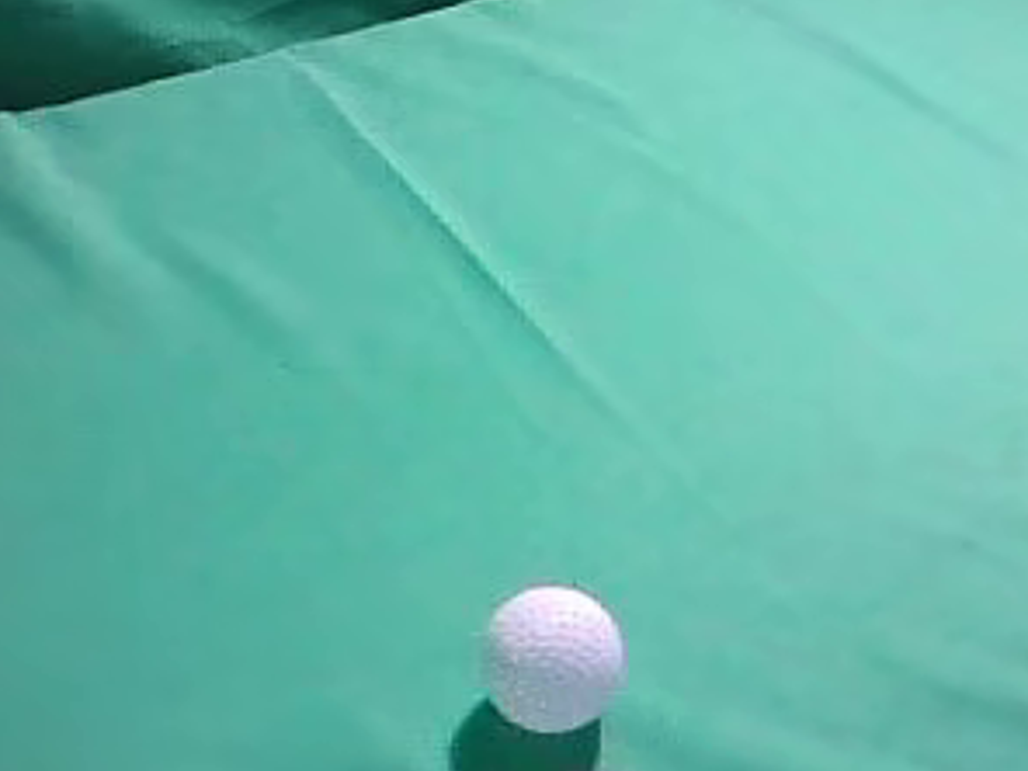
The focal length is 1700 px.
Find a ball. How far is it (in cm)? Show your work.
Location: (553, 640)
Edges: (555, 588), (555, 731)
Apparent size = 731 - 588 = 143 px
True size ≈ 3.9 cm
Depth = focal length * true size / apparent size = 1700 * 3.9 / 143 = 46.4 cm
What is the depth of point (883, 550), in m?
0.541
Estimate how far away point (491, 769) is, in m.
0.476
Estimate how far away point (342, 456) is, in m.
0.575
